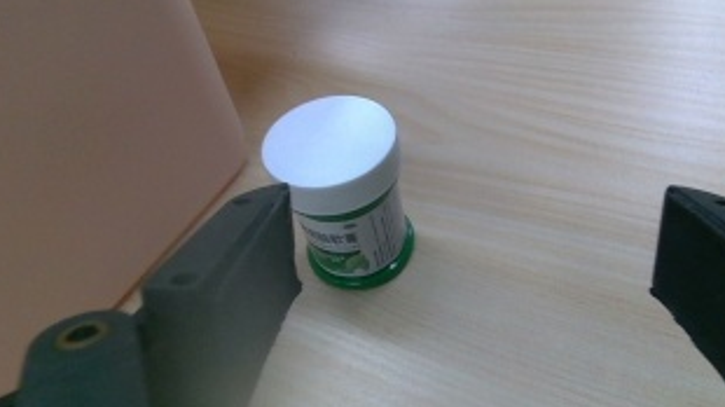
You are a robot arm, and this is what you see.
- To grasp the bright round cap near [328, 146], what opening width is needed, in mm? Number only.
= 37
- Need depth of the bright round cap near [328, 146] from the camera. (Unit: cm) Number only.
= 14.7
